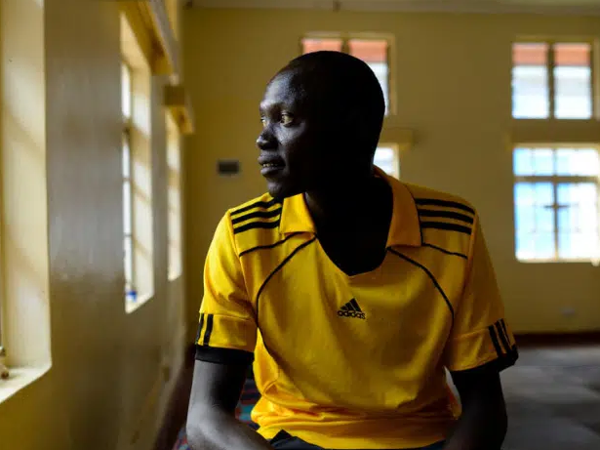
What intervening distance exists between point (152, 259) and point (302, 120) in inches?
99.0

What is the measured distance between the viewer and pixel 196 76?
6.62 m

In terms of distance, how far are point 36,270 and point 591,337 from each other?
6.62 m

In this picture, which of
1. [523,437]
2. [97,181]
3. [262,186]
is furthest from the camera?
[262,186]

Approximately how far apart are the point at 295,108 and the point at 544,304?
6384mm

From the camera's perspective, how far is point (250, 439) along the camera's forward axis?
1120 millimetres

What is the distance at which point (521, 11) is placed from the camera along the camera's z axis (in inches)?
273

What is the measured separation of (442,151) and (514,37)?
1.53 metres

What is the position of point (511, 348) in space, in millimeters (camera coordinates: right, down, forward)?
(430, 252, 1273)

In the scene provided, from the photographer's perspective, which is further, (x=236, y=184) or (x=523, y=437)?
(x=236, y=184)

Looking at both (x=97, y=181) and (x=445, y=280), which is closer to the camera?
(x=445, y=280)

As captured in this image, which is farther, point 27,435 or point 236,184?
point 236,184

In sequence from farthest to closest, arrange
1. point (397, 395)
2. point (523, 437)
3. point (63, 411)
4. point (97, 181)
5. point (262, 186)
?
point (262, 186)
point (523, 437)
point (97, 181)
point (63, 411)
point (397, 395)

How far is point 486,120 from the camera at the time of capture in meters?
6.90

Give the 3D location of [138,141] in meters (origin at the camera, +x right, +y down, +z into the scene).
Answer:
(-0.91, -0.47, 3.50)

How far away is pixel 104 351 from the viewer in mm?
2173

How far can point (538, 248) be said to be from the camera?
7028 mm

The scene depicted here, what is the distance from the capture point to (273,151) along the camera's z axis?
1204mm

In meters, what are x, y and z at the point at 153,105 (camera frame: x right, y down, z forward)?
(-0.86, -0.70, 3.68)

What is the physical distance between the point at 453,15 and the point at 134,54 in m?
4.66

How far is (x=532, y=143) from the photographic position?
686 cm

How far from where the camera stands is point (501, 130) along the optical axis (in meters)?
6.91

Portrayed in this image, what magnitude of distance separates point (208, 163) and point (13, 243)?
5.16 meters
